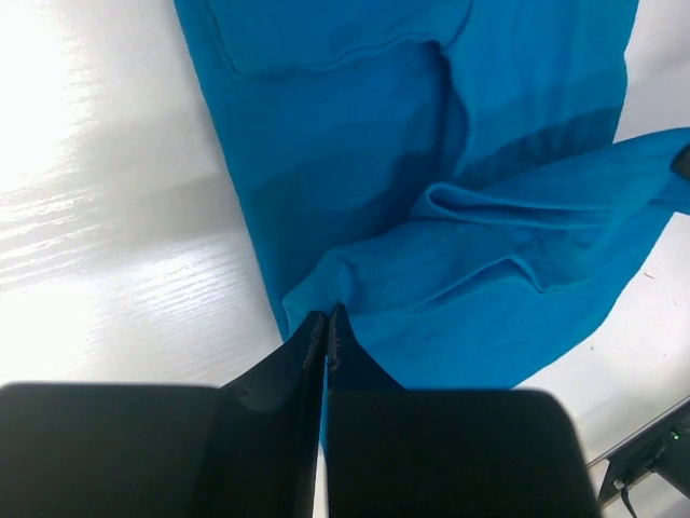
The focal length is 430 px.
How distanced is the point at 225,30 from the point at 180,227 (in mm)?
70

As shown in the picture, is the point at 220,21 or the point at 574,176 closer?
the point at 220,21

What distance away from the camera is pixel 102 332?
0.162m

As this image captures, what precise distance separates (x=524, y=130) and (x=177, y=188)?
154 mm

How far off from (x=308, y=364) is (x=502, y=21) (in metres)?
0.156

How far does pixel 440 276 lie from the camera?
0.147 m

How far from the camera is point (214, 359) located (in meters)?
0.189

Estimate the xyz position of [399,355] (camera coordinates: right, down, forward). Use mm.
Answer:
(27, 46, 209)

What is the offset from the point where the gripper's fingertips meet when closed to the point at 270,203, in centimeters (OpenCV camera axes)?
(-2.3, -3.9, 1.3)

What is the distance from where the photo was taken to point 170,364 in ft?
0.593

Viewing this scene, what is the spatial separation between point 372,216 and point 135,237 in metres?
0.094

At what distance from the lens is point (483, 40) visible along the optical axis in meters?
0.165

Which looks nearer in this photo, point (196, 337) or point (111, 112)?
point (111, 112)

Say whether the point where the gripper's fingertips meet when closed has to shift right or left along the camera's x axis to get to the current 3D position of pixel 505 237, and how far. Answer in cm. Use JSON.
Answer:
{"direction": "right", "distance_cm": 6.8}

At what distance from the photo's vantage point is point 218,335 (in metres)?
0.185

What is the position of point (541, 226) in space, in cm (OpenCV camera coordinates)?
(7.8, -1.5, 16.8)

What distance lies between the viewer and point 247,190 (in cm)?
15.7

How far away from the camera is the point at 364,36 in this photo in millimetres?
142

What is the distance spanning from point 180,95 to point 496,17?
123mm

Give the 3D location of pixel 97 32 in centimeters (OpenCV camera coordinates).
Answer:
(-7.3, -6.8, 12.3)

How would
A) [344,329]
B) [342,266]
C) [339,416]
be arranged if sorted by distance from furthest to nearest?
[342,266] > [344,329] > [339,416]

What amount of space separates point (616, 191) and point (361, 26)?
12.3 centimetres

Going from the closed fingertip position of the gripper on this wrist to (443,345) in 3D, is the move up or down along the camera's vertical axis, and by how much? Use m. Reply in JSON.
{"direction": "down", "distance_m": 0.026}

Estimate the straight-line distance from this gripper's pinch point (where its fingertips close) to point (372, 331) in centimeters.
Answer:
3.9

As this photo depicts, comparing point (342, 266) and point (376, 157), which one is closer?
point (342, 266)

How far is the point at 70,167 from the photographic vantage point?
5.29 inches

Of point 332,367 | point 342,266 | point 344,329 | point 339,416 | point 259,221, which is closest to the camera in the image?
point 339,416
